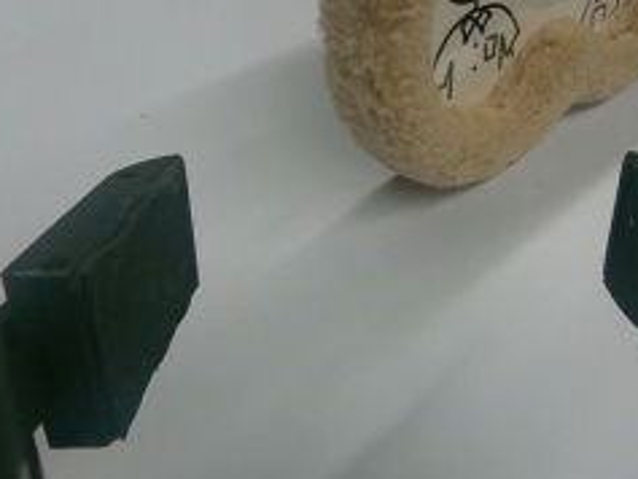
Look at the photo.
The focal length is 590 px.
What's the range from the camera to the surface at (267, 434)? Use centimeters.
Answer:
It's about 15.8 cm away.
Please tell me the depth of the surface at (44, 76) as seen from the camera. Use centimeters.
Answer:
23.5 cm, roughly.
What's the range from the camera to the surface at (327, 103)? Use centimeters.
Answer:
The depth is 24.1 cm.
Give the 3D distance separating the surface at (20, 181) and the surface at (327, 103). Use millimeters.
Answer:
Looks like 116 mm.
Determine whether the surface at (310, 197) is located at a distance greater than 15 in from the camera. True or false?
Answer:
False
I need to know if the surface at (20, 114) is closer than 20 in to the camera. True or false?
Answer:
True
